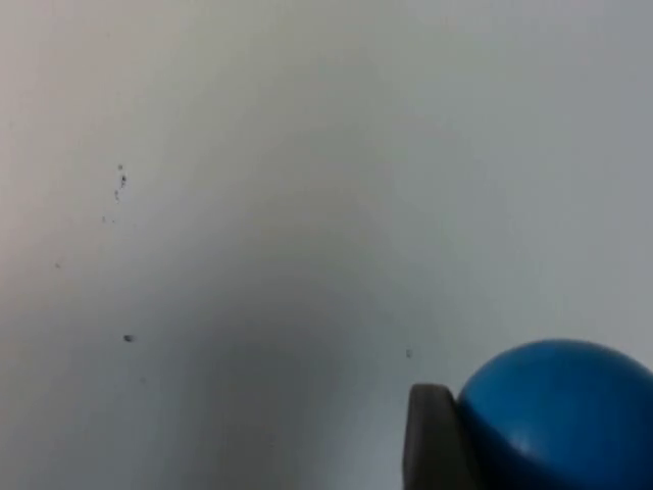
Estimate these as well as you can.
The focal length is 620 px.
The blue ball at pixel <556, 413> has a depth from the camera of 10.6 centimeters.
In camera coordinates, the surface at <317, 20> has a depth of 29.7 centimeters.
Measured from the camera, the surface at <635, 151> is 29.8 centimeters away.
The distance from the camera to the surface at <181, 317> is 30.6 centimeters.
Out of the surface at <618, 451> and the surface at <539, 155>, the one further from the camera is the surface at <539, 155>.
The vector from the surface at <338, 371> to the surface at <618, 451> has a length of 20.9 centimeters.
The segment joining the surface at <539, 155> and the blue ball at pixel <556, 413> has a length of 21.7 centimeters.
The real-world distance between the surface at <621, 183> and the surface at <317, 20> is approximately 16.4 centimeters.
